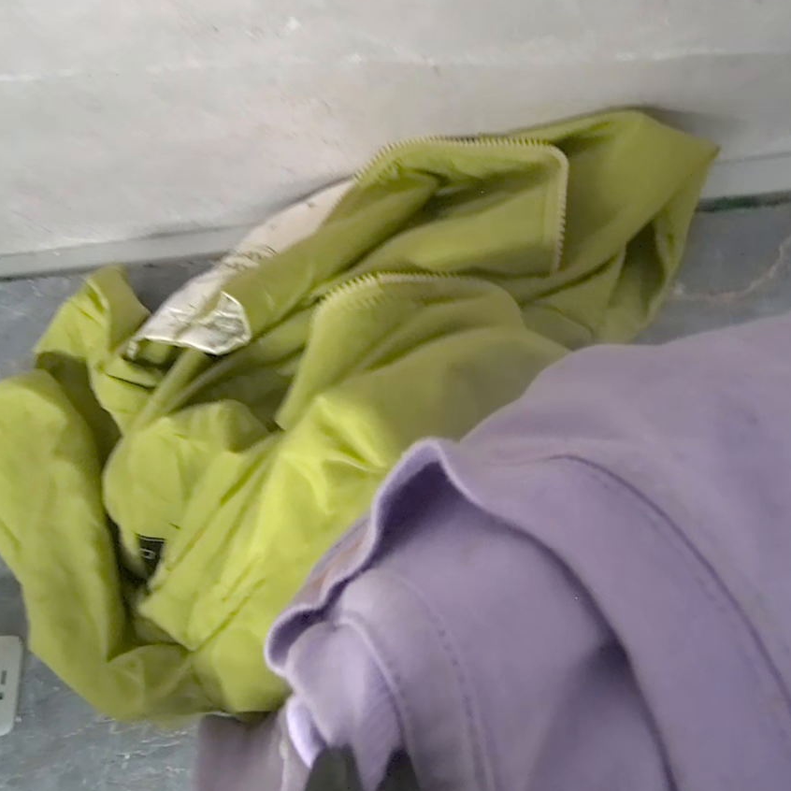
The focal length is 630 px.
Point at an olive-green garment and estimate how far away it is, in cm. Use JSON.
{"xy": [160, 473], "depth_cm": 30.7}
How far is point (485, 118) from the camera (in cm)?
36.5
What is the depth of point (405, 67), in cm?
33.9
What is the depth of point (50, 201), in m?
0.53
